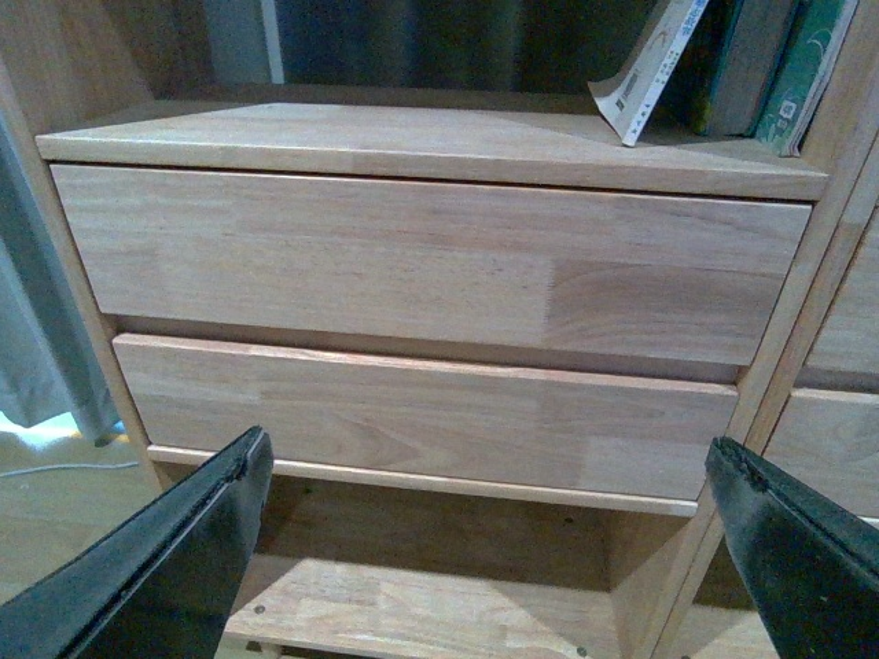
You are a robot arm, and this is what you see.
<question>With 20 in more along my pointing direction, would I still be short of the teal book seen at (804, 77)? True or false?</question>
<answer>False.</answer>
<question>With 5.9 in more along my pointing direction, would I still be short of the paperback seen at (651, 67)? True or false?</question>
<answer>True.</answer>
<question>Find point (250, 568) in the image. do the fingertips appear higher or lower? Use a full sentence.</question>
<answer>In the image, the fingertips appear higher than point (250, 568).</answer>
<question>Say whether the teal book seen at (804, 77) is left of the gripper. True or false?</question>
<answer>False.</answer>
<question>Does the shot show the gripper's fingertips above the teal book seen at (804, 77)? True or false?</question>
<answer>False.</answer>
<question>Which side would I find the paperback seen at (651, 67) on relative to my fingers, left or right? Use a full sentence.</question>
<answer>The paperback seen at (651, 67) is positioned to the gripper's right.</answer>
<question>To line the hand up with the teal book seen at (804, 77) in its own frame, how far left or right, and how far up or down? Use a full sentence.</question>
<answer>The in-plane displacement from the gripper axis to the teal book seen at (804, 77) amounts to 9.4 in right and 1.5 in up.</answer>
